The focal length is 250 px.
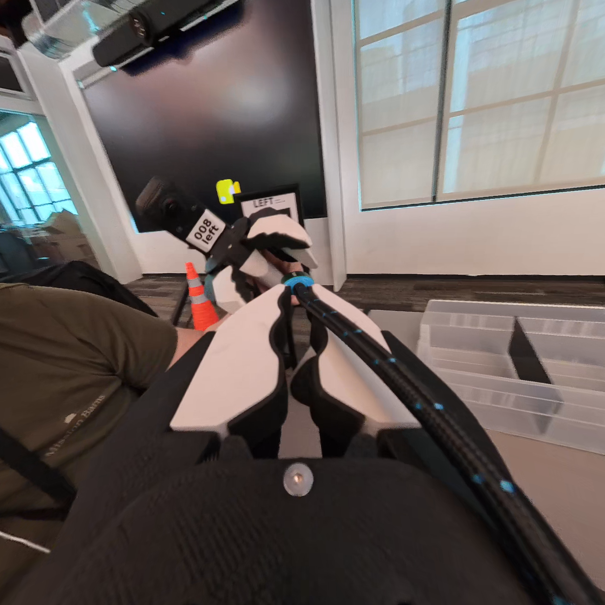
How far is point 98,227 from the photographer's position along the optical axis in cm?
364.8

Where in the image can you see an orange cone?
(199, 304)

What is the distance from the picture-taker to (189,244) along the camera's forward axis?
267 millimetres

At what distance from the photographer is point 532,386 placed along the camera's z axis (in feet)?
0.942

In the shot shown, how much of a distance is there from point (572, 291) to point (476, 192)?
1.129 m

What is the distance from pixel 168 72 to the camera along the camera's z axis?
4.586 ft

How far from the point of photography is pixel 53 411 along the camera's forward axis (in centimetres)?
27.4

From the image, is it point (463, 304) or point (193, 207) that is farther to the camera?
point (463, 304)

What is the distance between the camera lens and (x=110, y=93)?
1602 mm

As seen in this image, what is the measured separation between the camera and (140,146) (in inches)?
66.14

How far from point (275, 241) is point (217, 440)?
0.162 m

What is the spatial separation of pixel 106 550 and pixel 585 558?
0.391 m

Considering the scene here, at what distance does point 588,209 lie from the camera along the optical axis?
79.80 inches

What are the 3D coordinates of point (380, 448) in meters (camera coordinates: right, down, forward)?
(0.019, 0.036, 0.062)

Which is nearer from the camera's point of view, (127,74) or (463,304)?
(463,304)

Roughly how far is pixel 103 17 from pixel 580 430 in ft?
12.664

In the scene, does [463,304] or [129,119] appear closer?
[463,304]

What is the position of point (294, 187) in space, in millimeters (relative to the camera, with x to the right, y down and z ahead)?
(-28, -386, 851)

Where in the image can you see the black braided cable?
(409,389)
